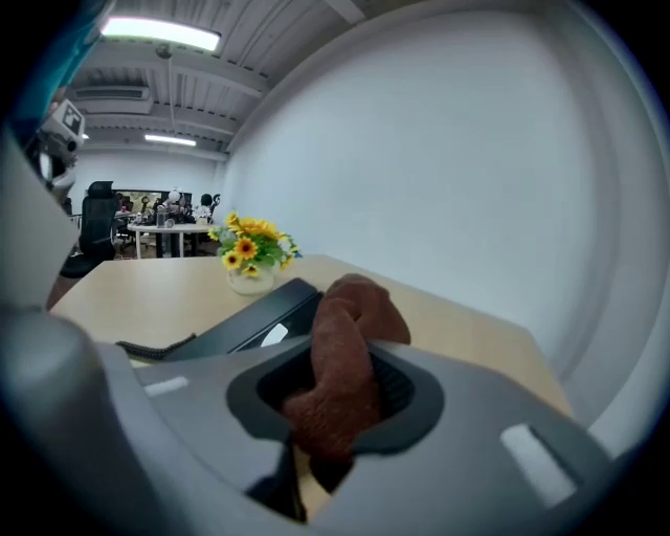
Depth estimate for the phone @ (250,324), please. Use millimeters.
145
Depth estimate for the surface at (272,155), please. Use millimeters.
1448
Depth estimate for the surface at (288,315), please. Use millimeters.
153
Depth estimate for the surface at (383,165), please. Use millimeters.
643
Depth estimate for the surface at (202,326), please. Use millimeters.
196
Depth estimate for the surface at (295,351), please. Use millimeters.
82
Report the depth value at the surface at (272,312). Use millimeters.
158
